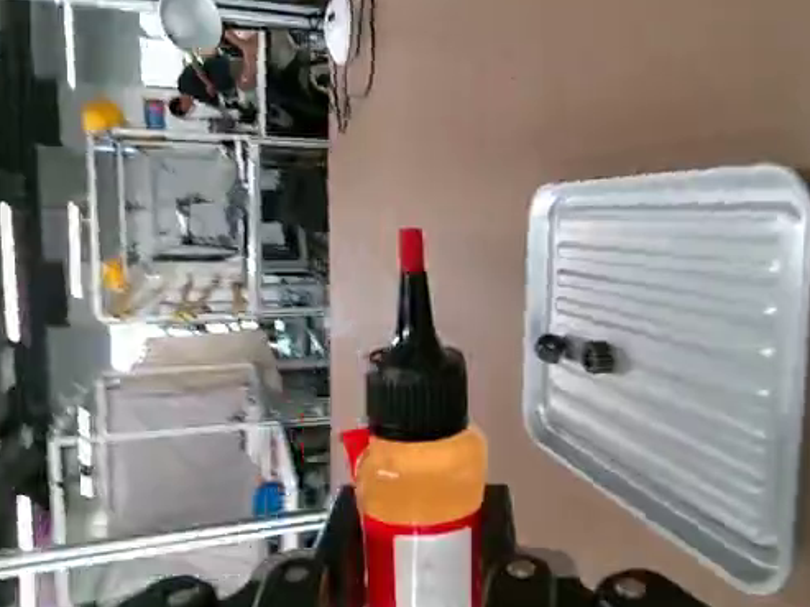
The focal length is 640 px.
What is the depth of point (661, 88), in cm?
36.6
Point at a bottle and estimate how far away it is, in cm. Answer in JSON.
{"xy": [419, 472], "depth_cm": 12.3}
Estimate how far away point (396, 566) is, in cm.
12.5
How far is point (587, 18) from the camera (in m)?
0.437
